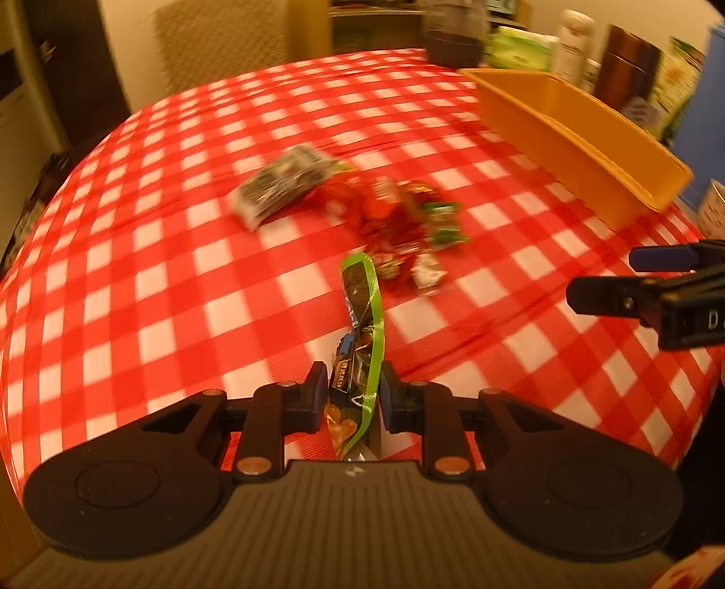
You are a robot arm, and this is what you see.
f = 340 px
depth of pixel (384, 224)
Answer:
Pixel (384, 224) has a depth from the camera of 215 mm.
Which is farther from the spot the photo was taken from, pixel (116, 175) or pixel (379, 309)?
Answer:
In this photo, of pixel (116, 175) and pixel (379, 309), the more distant one is pixel (116, 175).
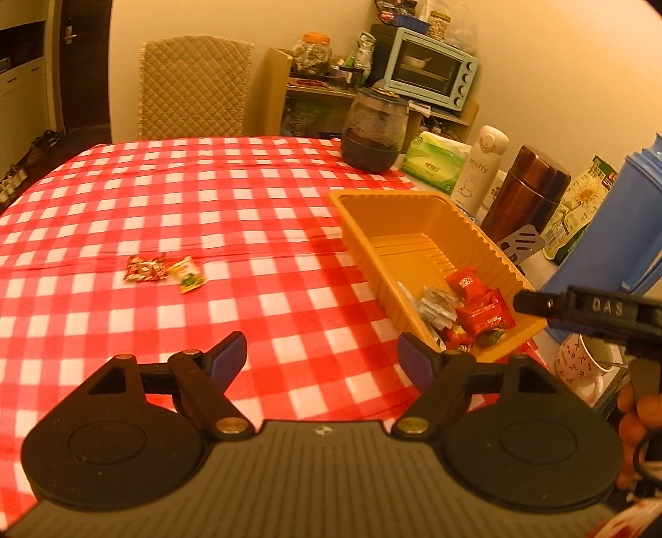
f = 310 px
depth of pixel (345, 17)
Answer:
Pixel (345, 17) has a depth from the camera of 1078 mm.
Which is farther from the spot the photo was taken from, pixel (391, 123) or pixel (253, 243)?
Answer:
In this photo, of pixel (391, 123) and pixel (253, 243), the more distant one is pixel (391, 123).
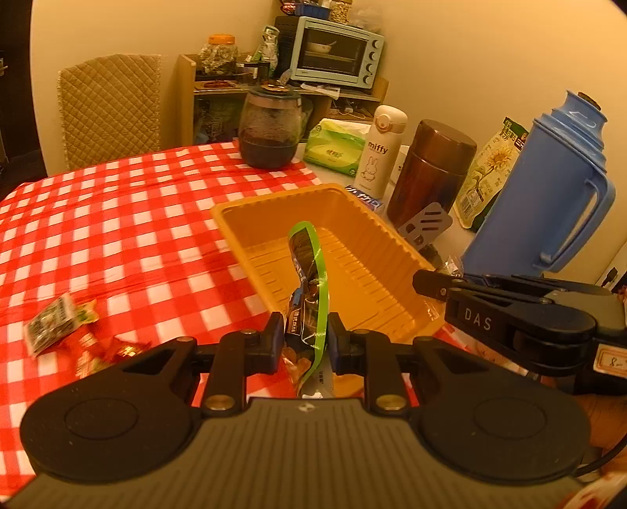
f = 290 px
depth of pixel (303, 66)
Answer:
Pixel (303, 66) has a depth from the camera of 1067 mm.
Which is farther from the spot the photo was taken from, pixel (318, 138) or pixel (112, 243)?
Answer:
In this photo, of pixel (318, 138) and pixel (112, 243), the more distant one is pixel (318, 138).
